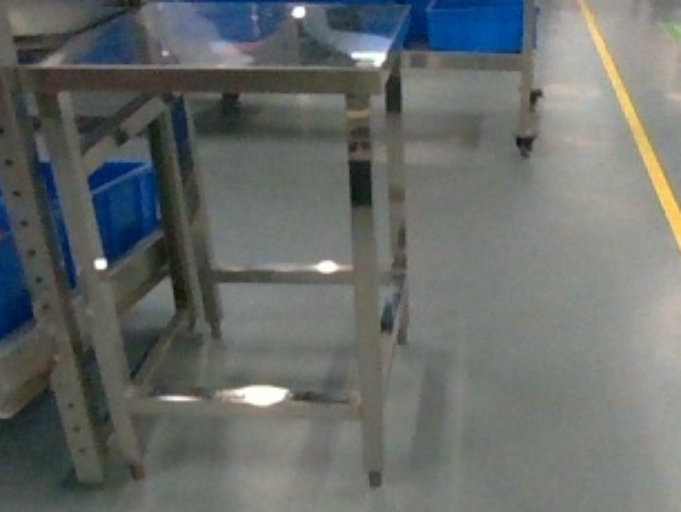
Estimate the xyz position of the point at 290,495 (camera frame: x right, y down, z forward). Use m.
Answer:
(-0.093, 0.445, 1.646)

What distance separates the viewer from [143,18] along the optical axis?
1777 millimetres

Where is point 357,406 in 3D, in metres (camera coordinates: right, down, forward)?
(0.030, 0.268, 1.584)

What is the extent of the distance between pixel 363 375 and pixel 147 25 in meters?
0.74

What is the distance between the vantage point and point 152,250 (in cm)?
210.8

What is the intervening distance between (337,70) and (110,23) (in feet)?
1.96

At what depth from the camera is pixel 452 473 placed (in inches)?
66.18

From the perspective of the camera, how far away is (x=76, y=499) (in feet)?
5.50

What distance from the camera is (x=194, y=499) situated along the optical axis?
1651 mm

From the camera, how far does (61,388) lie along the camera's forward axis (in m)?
1.60

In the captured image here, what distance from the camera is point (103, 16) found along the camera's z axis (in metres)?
1.78

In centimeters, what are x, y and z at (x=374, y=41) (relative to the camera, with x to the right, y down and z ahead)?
(6.2, -35.3, 154.5)

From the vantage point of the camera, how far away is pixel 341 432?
1.82 meters

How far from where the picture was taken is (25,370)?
1.53 m
